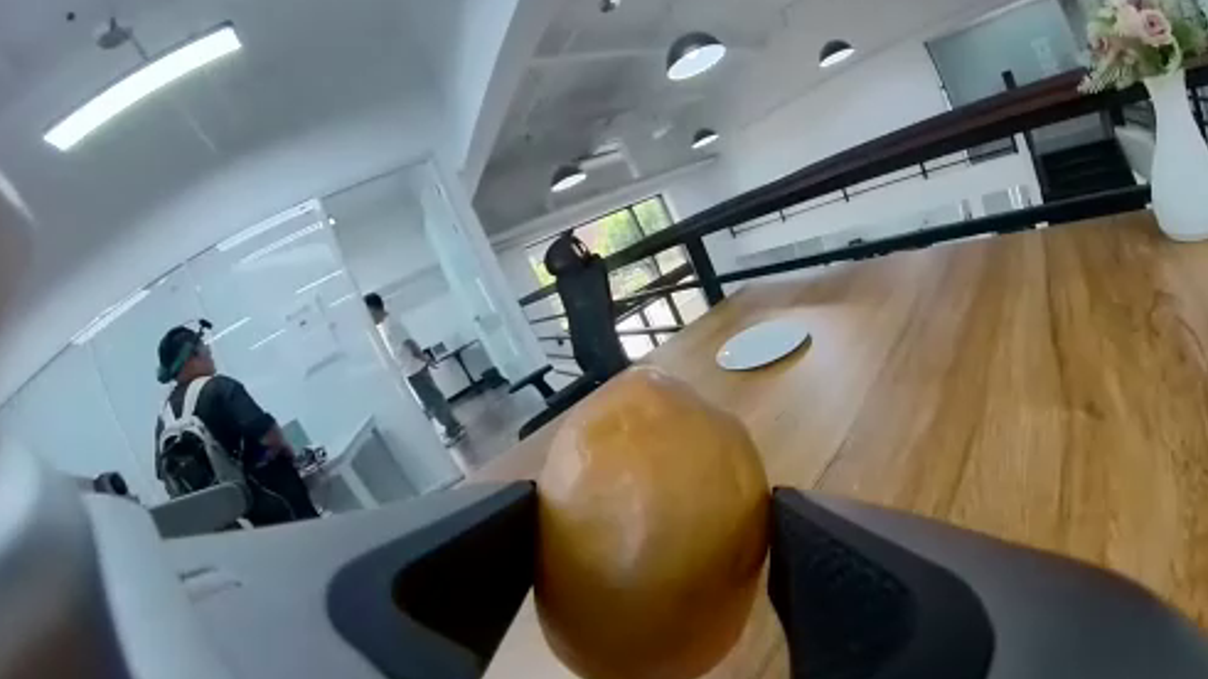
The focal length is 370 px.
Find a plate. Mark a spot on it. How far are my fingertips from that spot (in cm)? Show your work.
Where the fingertips would meet: pixel (627, 483), depth: about 10.7 cm
Plate: pixel (763, 345), depth: about 58.7 cm
Ahead = object depth - fingertip depth = 58.7 - 10.7 = 48.0 cm
Right of the fingertips: about 19.1 cm
Down from the fingertips: about 0.6 cm
Straight-line distance = sqrt(ahead^2 + right^2 + down^2) = sqrt(48.0^2 + 19.1^2 + 0.6^2) = 51.7 cm
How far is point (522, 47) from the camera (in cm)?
164.7
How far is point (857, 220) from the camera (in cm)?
593.7
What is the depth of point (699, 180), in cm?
700.1
